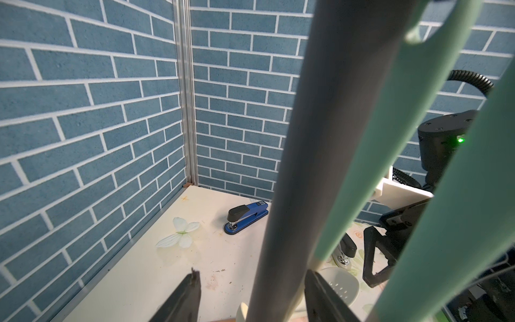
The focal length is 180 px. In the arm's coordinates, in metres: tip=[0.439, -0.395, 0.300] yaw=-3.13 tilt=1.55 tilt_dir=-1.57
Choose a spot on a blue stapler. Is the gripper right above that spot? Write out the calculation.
Blue stapler: at (245, 217)
Where the gripper would land: (250, 289)
Error right in the image ≈ 0.006 m, after correcting for the viewing angle (in raw pixels, the point is left of the landing spot)
Error up in the image ≈ 0.346 m
Image right, in the arm's axes = (cos(yaw), sin(yaw)) = (cos(-3.13), sin(-3.13)) = (-1.000, -0.012)
Image up, in the arm's axes = (-sin(yaw), cos(yaw)) = (0.012, -1.000)
Move = error right * image right + error up * image up = 0.006 * (-1.000, -0.012) + 0.346 * (0.012, -1.000) = (-0.002, -0.346) m
New position = tip + move = (0.439, -0.395) + (-0.002, -0.346) = (0.437, -0.741) m
Length of the move = sqrt((-0.002)^2 + (-0.346)^2) = 0.346 m
Lined up (within 0.02 m)? 0.346 >= 0.02, so no
